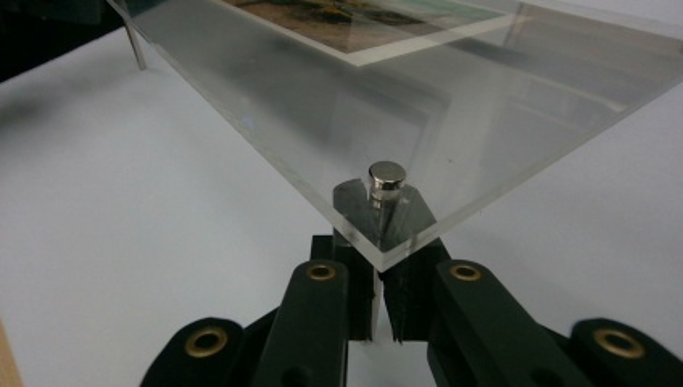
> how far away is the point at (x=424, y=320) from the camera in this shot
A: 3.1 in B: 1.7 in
A
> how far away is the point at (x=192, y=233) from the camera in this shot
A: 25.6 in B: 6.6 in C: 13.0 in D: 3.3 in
B
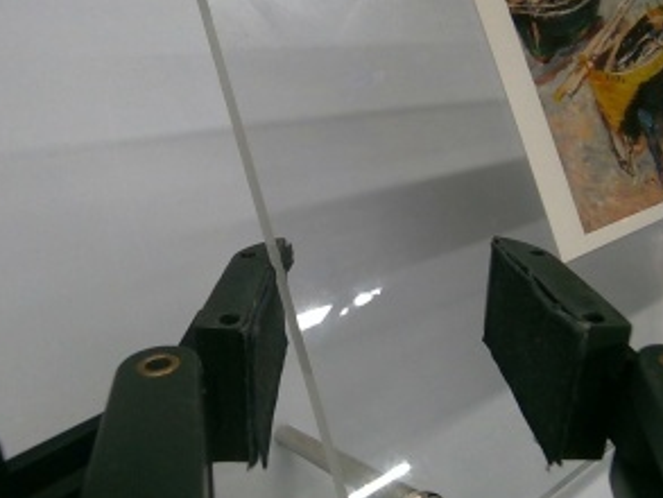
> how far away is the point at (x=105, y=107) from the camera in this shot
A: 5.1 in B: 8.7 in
B
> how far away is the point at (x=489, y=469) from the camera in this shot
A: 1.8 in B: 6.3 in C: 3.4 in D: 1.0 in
B
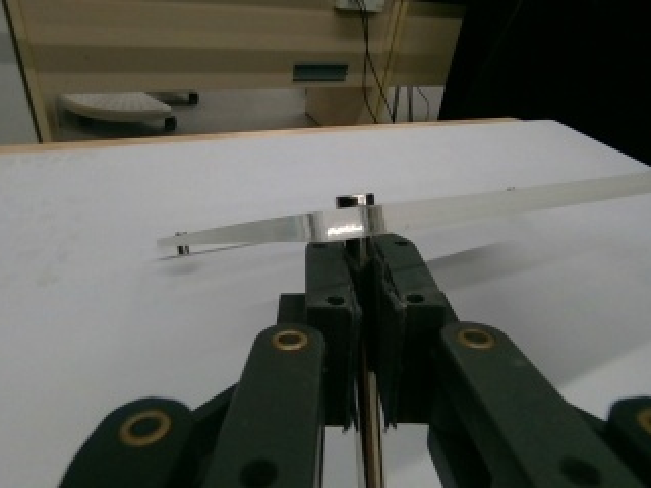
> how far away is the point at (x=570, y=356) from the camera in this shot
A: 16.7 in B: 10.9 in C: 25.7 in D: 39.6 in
B
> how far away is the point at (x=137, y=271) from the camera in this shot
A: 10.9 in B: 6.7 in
A
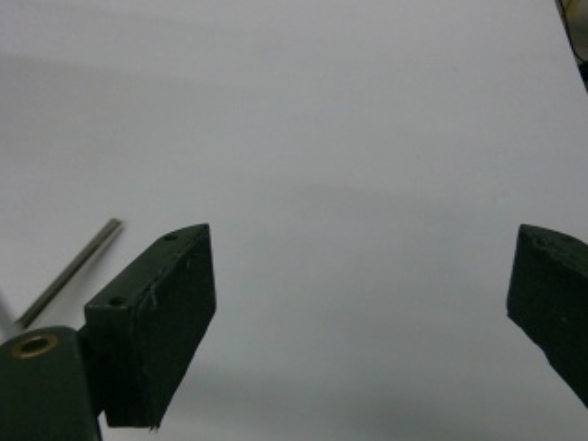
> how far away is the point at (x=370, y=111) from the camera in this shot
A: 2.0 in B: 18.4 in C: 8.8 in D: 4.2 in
C
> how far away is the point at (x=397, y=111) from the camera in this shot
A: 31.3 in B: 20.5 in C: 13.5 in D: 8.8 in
D
